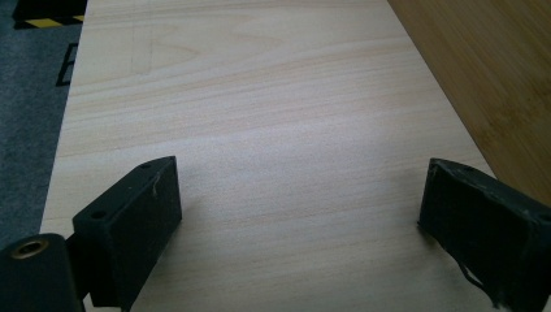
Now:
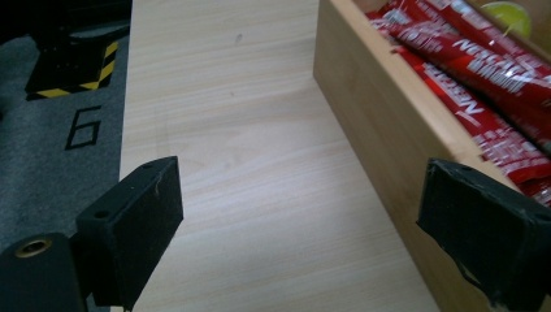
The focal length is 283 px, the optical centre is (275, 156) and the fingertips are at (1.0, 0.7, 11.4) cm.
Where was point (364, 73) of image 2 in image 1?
out of view
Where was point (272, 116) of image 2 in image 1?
[301, 1]
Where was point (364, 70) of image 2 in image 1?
out of view
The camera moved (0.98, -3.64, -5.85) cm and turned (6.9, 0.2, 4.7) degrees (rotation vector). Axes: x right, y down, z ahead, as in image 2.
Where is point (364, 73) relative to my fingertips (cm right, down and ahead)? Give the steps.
In image 1: out of view, so can't triangulate
Depth ≈ 16.0 cm
Right of the camera = (x - centre x) * depth / focal length = (364 - 275) * 16.0 / 283 = 5.0 cm
Down from the camera = (y - centre y) * depth / focal length = (73 - 156) * 16.0 / 283 = -4.7 cm
From the fingertips = (right, down, depth) - fingertips = (5.0, -4.7, 16.0) - (1.0, 0.7, 11.4) = (4.0, -5.4, 4.6) cm
Between the fingers? no
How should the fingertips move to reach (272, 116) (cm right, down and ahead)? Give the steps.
In image 1: (301, 1)
Lens distortion: small
Without the rotation = (301, 1) rotated by (-6.9, -0.2, -4.7) degrees = (288, 41)
Disparity in y = 41 - 116 = -75 px
Pixels from centre = 41 - 156 = -115 px
Depth = (focal length * move down - pixels from centre * move ahead) / disparity = (283 * (-3.64) - (-115) * (-5.85)) / (-75) = (-1030.12 - 672.75) / (-75) = -1702.87 / (-75) = 22.7 cm
Right of the camera = (x - centre x) * depth / focal length = (272 - 275) * 22.7 / 283 = -0.2 cm
Down from the camera = (y - centre y) * depth / focal length = (116 - 156) * 22.7 / 283 = -3.2 cm
From the fingertips = (right, down, depth) - fingertips = (-0.2, -3.2, 22.7) - (1.0, 0.7, 11.4) = (-1.2, -3.9, 11.3) cm
Between the fingers? no
